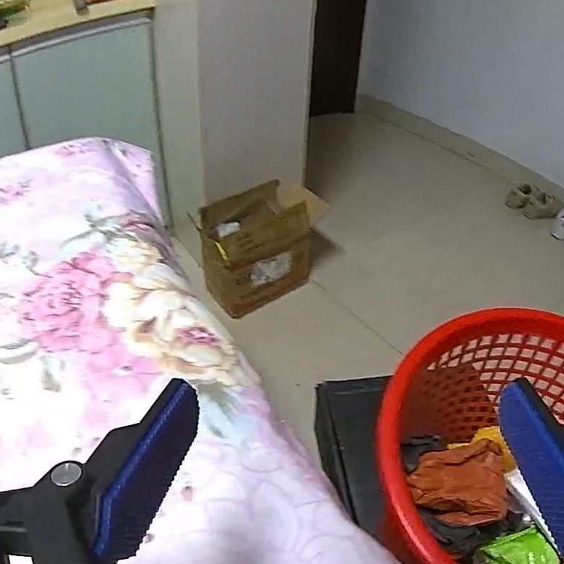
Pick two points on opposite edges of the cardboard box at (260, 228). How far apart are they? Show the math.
Actual span ≈ 29.5 cm
Endpoints: (246, 191), (285, 292)
Span in the image = √((285 - 246)² + (292 - 191)²) = 108 px
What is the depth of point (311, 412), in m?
0.95
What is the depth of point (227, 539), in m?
0.14
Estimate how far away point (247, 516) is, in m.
0.15
